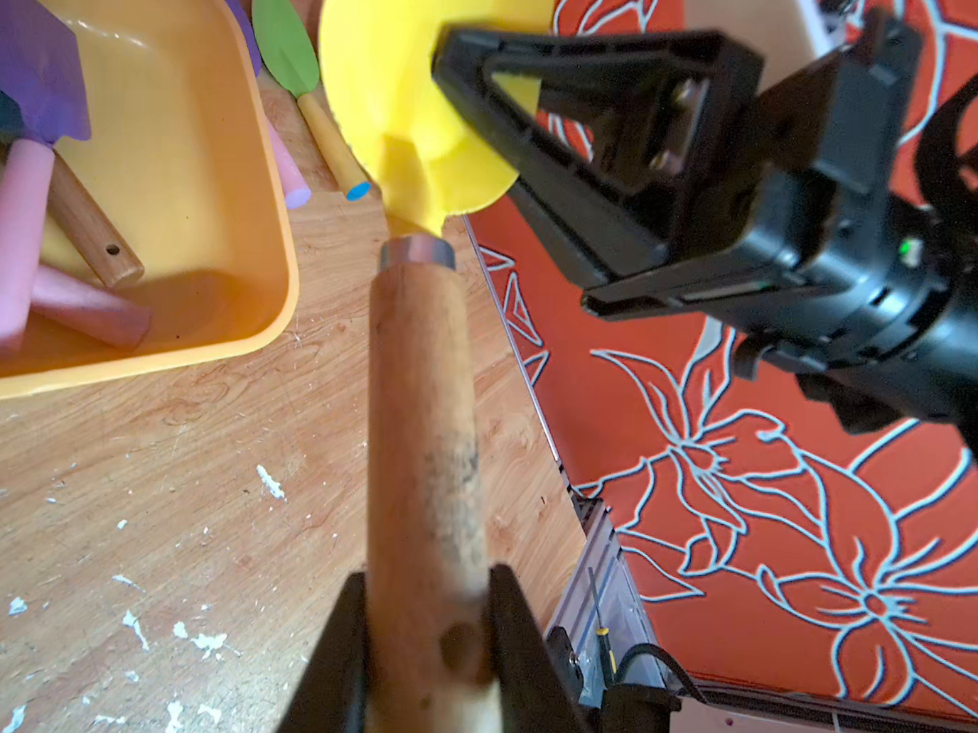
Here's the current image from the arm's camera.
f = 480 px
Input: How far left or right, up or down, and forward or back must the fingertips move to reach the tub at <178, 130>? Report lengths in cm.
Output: 17.8 left, 4.7 up, 30.4 forward
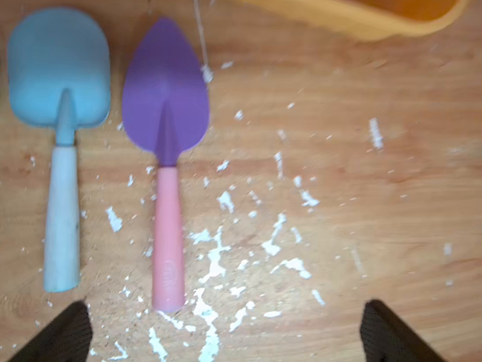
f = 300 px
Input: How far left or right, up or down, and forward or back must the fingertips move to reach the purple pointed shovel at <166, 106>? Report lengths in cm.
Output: 4.6 left, 0.5 up, 17.1 forward
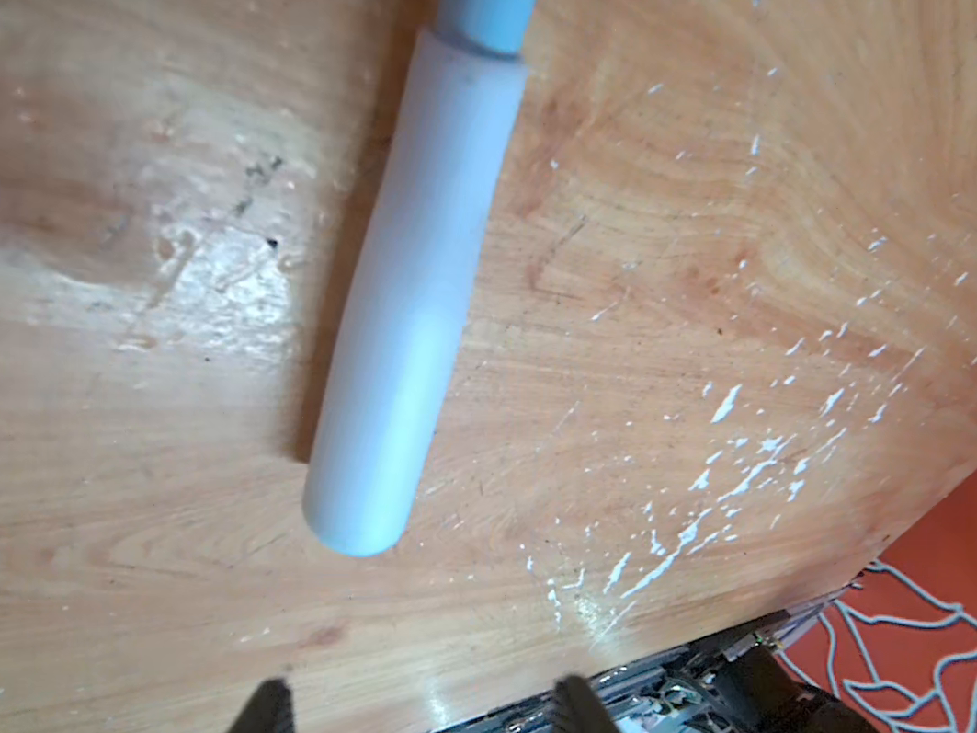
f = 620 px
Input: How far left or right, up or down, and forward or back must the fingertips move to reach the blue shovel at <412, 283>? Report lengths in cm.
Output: 0.1 left, 5.1 up, 3.8 forward
